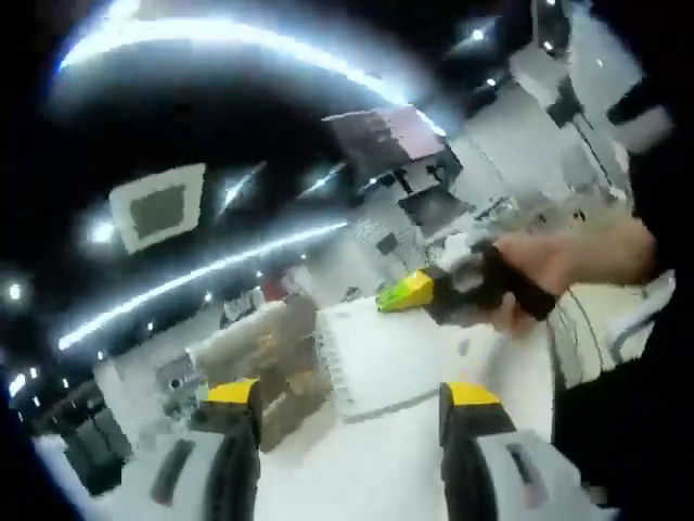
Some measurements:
<question>Would you say the spot at x=455, y=424 lies more than 4 centimetres from where the camera is?</question>
<answer>yep</answer>
<question>Estimate how far from the lens the spot at x=359, y=215 is. No need to be exact. Write numbers in words.</question>
<answer>five hundred seven centimetres</answer>
<question>So how far away from us is the spot at x=329, y=328 in this picture? No need to be exact. Write numbers in words.</question>
<answer>seventeen centimetres</answer>
<question>How far is the spot at x=304, y=280 from where the picture was taken? No need to be exact. Write numbers in words.</question>
<answer>five hundred seventy centimetres</answer>
<question>Please give distance of the spot at x=255, y=384 from the spot at x=329, y=328. No need to be exact. Write numbers in words.</question>
<answer>eight centimetres</answer>
